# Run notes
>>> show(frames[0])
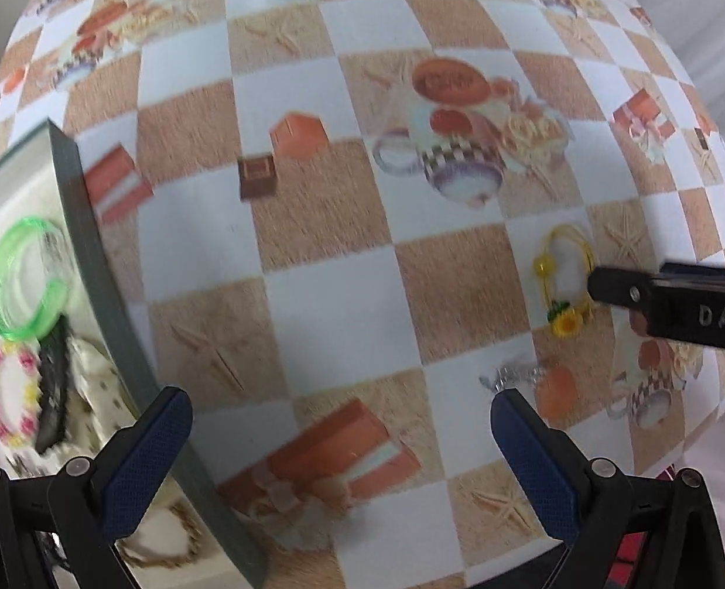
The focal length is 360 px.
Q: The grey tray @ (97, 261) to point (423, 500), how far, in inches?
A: 8.5 inches
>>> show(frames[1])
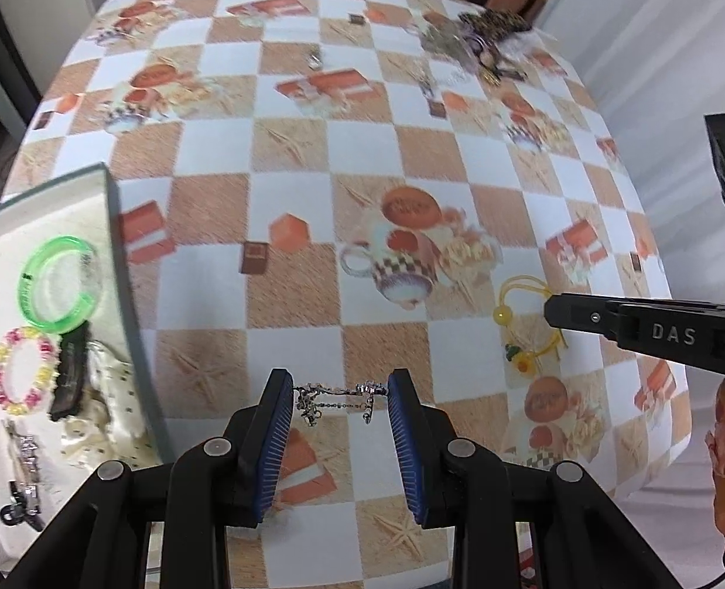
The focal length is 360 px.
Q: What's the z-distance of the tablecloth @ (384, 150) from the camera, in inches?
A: 12.3 inches
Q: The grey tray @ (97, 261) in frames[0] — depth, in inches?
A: 6.0 inches
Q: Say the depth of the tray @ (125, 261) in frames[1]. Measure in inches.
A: 9.0 inches
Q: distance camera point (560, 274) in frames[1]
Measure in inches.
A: 12.7 inches
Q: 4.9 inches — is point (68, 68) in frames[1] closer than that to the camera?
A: No
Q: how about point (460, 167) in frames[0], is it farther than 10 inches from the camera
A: No
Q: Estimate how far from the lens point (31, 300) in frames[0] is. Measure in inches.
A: 6.0 inches
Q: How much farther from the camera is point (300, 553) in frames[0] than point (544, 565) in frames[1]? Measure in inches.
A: 4.2 inches
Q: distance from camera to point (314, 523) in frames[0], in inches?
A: 6.4 inches
